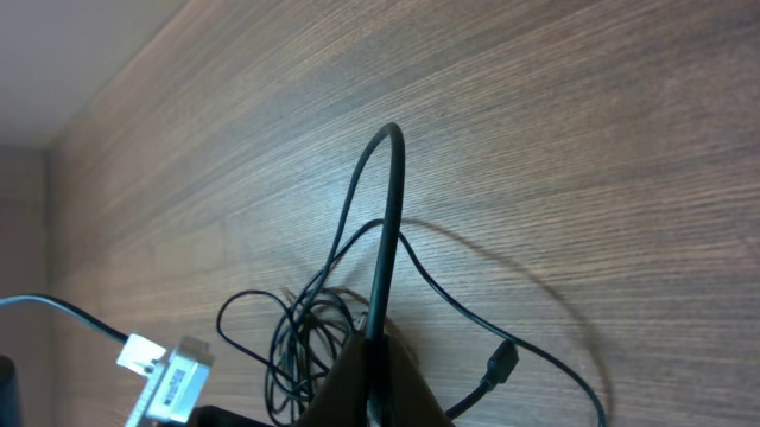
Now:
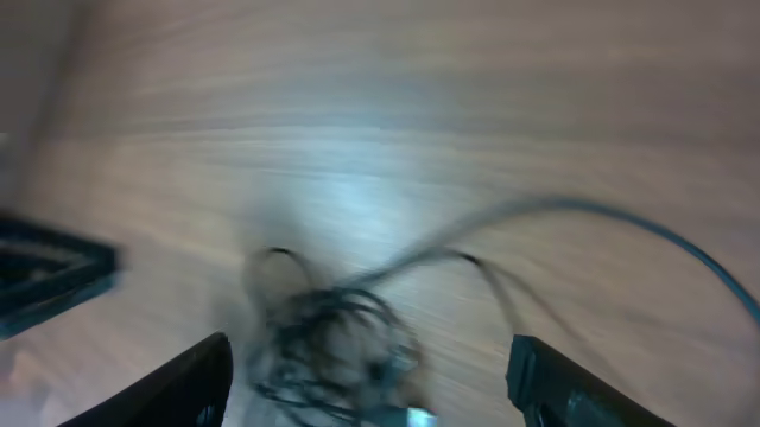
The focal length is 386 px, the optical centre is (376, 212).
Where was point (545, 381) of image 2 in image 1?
on the gripper
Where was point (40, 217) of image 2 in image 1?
[74, 347]
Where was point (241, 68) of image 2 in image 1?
[178, 144]
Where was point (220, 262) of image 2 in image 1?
[219, 313]
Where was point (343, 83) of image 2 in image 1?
[255, 117]
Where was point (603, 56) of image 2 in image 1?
out of view
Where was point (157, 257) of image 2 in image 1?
[172, 334]
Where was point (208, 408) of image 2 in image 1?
on the gripper
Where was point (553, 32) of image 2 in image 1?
out of view
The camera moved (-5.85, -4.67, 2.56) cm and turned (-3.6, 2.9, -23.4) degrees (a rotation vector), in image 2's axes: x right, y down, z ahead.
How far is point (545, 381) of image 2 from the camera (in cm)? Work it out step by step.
In image 1: it moves with the camera, so can't triangulate
Estimated depth ~ 7.9 cm
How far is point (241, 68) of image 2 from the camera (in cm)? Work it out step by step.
In image 1: (178, 144)
Lens distortion: small
With the camera's turn undone = (178, 144) rotated by (3.6, -2.9, 23.4) degrees = (200, 36)
Disparity in x = 200 - 241 = -41 px
Pixels from centre = 200 - 376 = -176 px
Depth = (focal length * move right - pixels from centre * move ahead) / disparity = (386 * (-5.85) - (-176) * 2.56) / (-41) = (-2258.1 - (-450.56)) / (-41) = -1807.54 / (-41) = 44.1 cm
